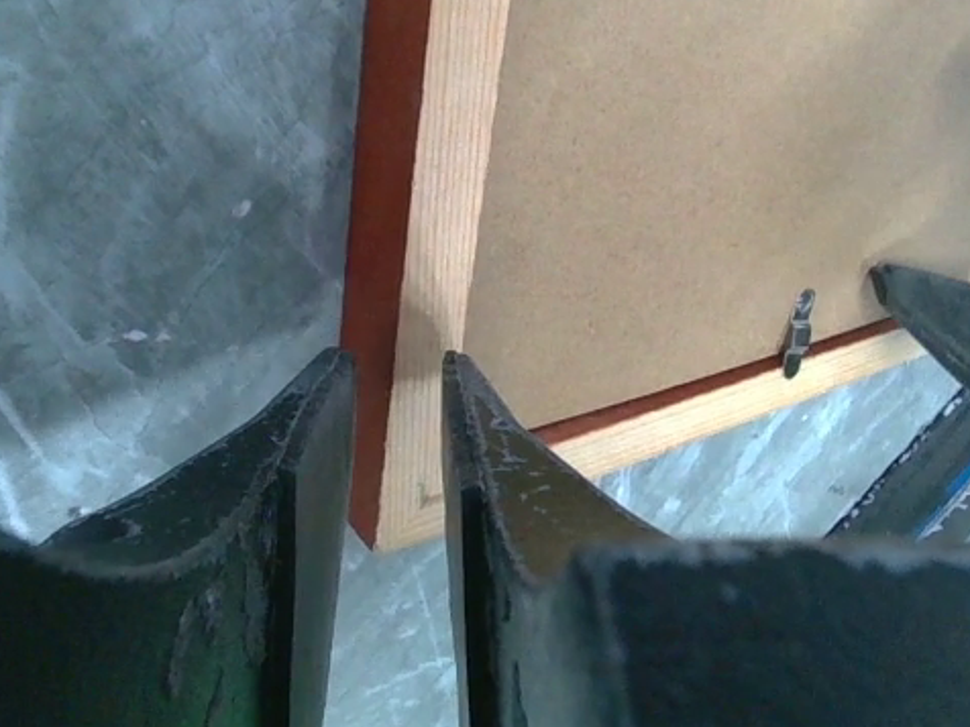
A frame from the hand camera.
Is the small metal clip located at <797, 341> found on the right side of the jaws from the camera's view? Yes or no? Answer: Yes.
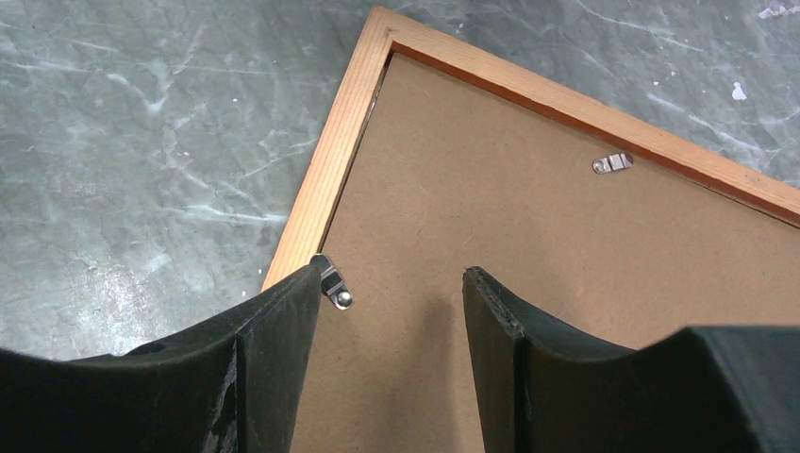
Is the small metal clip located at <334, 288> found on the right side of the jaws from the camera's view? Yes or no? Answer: No.
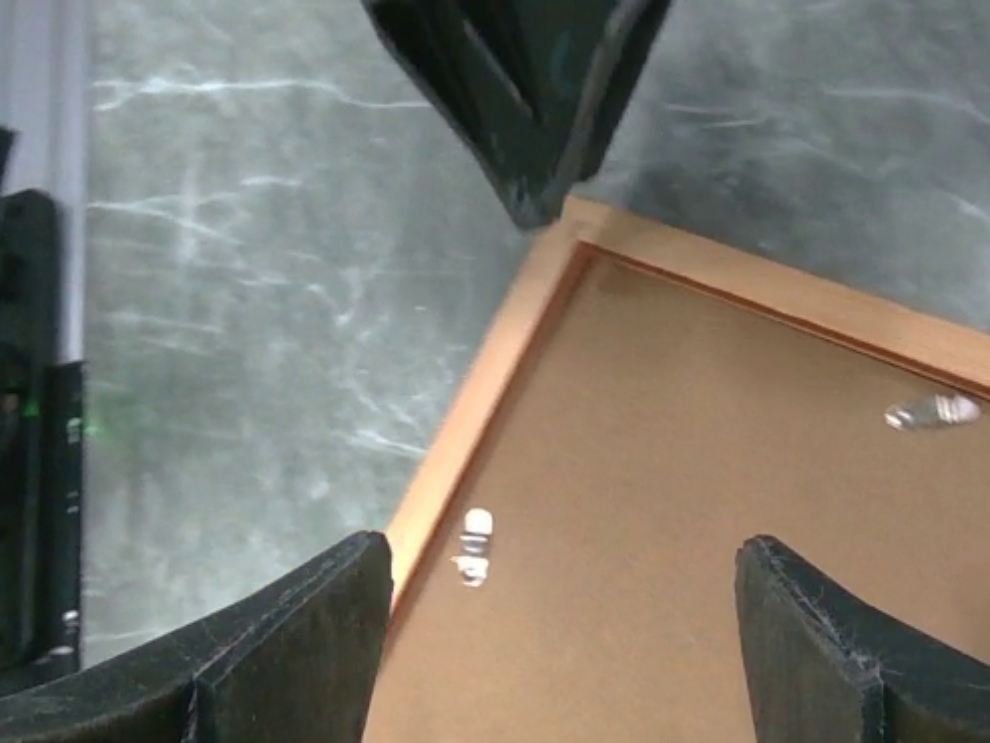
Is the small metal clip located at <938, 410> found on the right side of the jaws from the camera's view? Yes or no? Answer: Yes.
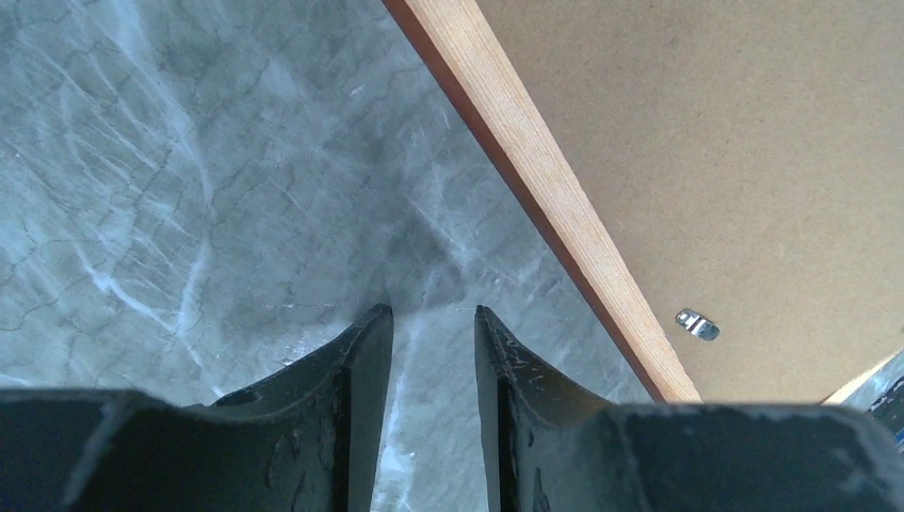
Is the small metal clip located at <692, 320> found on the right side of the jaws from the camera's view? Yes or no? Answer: Yes.
